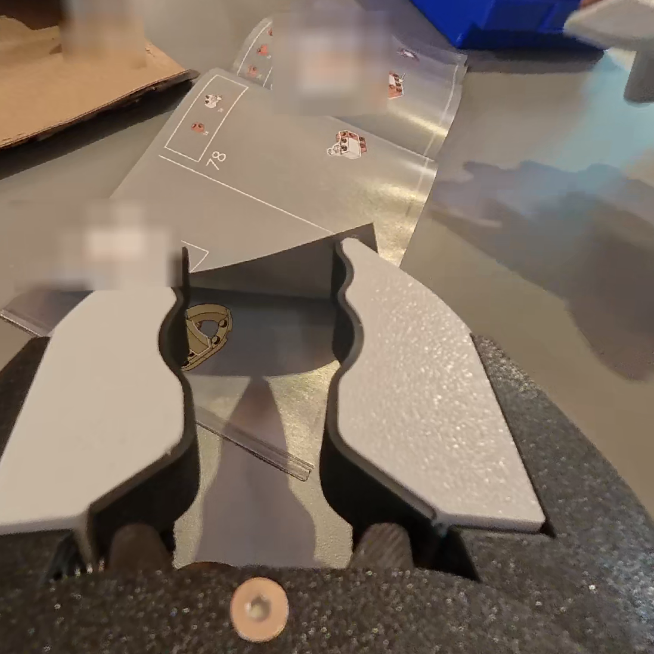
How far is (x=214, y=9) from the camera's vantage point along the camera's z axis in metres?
0.320

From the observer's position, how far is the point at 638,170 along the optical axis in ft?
1.186

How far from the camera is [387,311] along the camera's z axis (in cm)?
10.1

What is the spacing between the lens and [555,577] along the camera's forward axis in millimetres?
63

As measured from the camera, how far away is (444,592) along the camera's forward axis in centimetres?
5.6

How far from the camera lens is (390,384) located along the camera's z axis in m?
0.085

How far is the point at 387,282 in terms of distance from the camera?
11.0 cm
